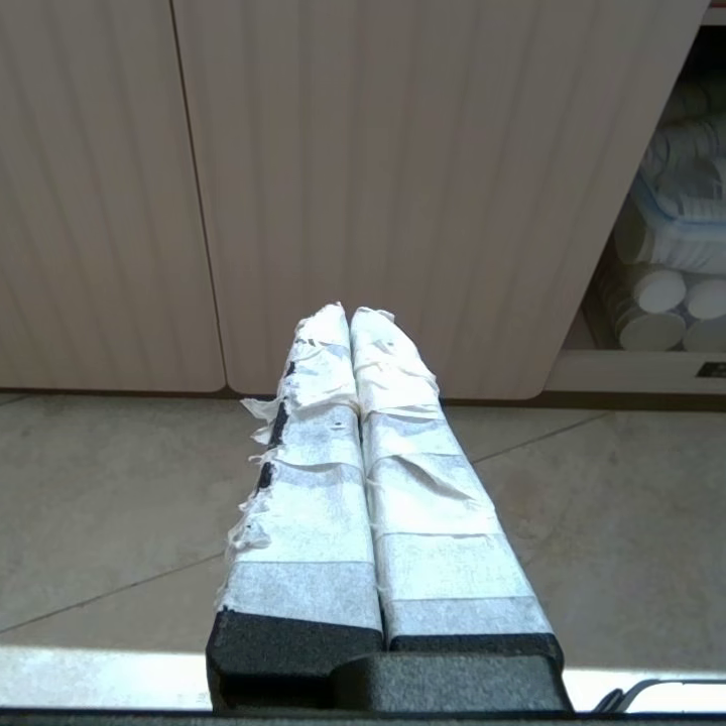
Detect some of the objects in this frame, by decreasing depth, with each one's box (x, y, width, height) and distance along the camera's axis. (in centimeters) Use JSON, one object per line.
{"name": "white paper cup", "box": [617, 311, 69, 41], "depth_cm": 86.6}
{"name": "white paper cup", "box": [624, 264, 63, 49], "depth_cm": 81.3}
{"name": "white paper cup", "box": [612, 199, 41, 65], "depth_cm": 80.4}
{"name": "beige wooden cabinet", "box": [176, 0, 531, 398], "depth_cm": 62.6}

